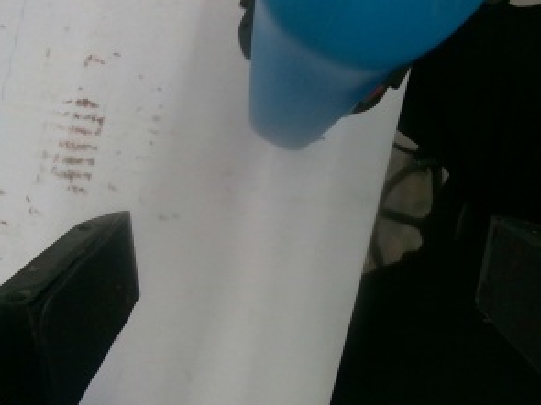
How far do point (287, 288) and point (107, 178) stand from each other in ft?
0.575

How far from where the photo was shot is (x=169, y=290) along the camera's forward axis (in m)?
0.327

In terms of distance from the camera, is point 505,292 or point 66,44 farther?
point 66,44

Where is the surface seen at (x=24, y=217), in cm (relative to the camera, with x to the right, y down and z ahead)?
(-19.4, 1.2, 30.9)

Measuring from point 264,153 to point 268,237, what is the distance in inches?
2.85

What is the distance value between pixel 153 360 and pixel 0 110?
0.762ft

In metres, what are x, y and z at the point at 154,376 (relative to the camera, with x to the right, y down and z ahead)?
(-0.095, 0.143, 0.324)

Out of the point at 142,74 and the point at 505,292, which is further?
the point at 142,74

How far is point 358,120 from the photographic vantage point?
35.8 centimetres

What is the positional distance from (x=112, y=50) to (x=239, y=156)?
13.4cm

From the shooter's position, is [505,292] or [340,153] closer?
[505,292]

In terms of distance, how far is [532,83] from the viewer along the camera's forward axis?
1.487 feet

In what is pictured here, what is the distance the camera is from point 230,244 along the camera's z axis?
0.336 meters

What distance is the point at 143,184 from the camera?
1.066ft

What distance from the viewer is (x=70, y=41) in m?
0.317

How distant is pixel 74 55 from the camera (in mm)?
317

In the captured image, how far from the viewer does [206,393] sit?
13.01 inches

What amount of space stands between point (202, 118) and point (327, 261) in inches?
6.44

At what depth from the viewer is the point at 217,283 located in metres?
0.333

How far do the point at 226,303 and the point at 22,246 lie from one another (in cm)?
16.7

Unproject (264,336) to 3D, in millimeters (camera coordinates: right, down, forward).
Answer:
(-5, 114, 339)
